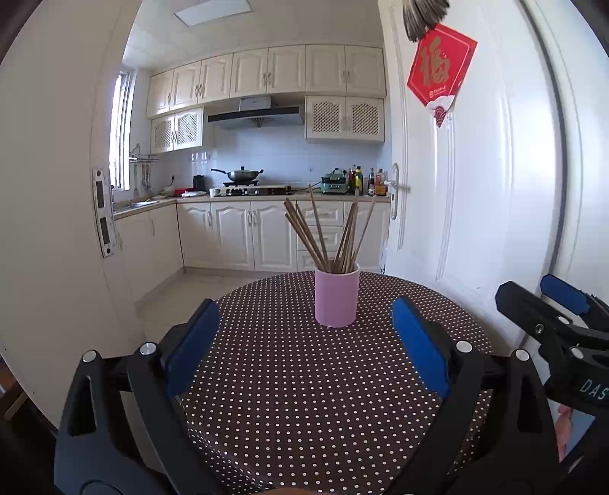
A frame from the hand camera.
camera to the spot at (406, 79) longer than camera to the spot at (273, 177)? Return a boolean. Answer: False
How far off is the spot at (406, 79) from the spot at (375, 227)? Answer: That's roughly 1.35 m.
The spot at (368, 115) — depth? Answer: I'd estimate 1.95 m.
What's the distance to the spot at (375, 227) from the camera position? Answer: Depth: 1.96 m.
